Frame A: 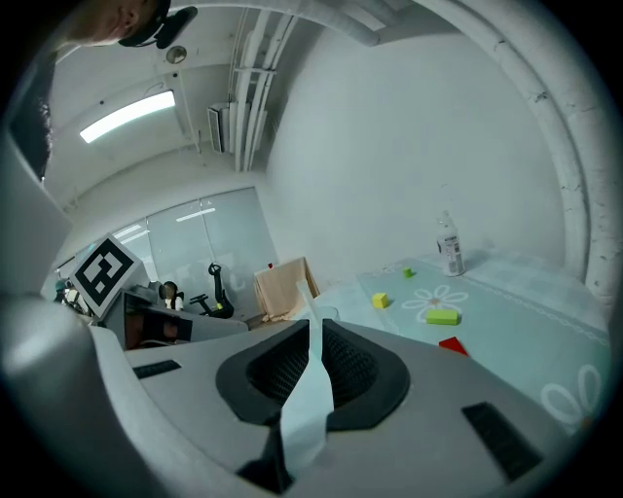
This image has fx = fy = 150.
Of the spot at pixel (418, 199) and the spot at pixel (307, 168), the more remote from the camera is the spot at pixel (307, 168).
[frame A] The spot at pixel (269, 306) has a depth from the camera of seven feet.
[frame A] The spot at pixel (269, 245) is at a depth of nine feet.
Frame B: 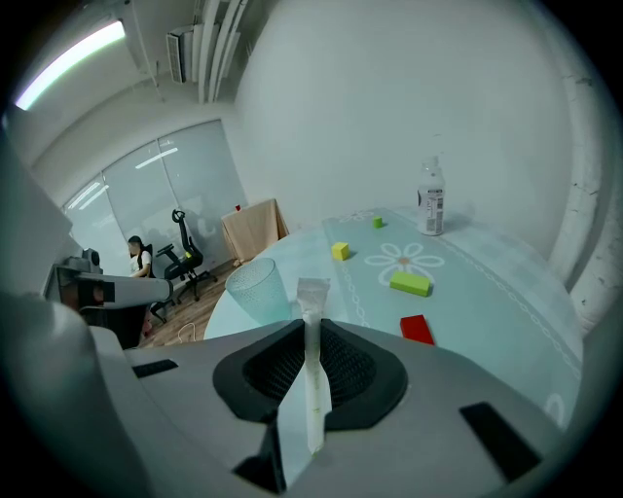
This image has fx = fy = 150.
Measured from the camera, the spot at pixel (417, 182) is two feet away.
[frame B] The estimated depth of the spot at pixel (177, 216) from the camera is five feet.
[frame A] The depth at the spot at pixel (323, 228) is five feet.
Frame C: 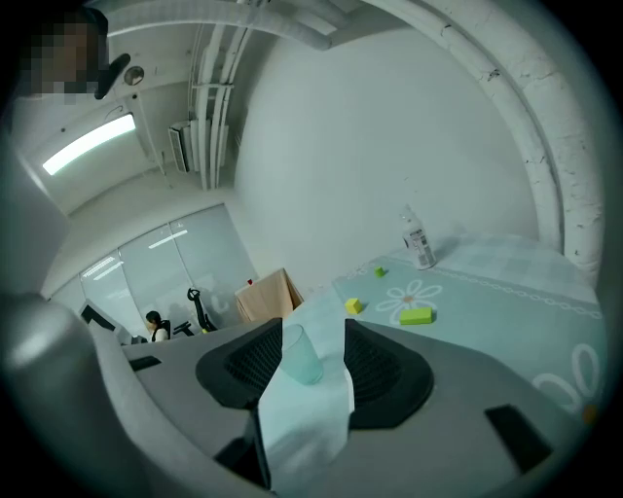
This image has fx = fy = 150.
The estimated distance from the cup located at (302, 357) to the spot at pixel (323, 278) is four feet.
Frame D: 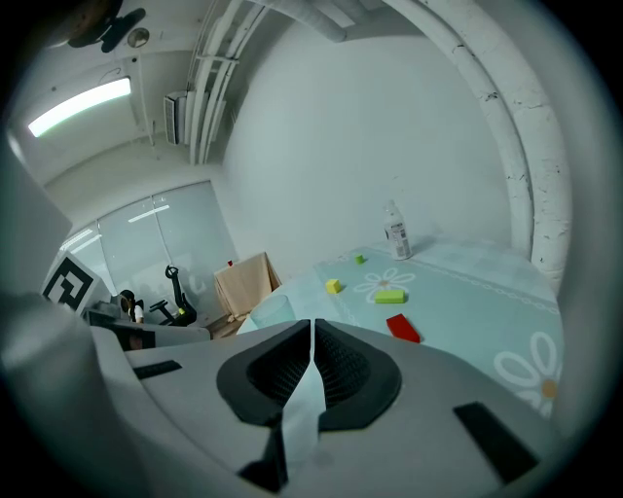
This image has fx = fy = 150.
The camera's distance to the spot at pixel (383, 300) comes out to one foot.
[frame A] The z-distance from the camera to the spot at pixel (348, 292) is two feet.
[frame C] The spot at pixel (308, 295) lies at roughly six feet from the camera.
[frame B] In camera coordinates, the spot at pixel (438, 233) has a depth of one foot.
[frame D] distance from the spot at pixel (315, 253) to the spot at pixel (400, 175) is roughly three feet
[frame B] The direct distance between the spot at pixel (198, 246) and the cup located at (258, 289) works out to eight feet.
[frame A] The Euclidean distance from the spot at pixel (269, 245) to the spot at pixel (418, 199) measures eight feet.
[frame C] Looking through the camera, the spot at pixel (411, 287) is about one foot away.
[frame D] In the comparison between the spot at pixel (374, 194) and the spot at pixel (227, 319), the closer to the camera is the spot at pixel (374, 194).
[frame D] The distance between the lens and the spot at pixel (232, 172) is seven feet.
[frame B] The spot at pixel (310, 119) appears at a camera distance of three feet.
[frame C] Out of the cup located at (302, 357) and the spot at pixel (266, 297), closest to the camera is the cup located at (302, 357).
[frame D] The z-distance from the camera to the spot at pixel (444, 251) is one foot.
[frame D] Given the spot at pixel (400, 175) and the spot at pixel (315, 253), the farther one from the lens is the spot at pixel (315, 253).
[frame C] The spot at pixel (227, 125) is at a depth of five feet.
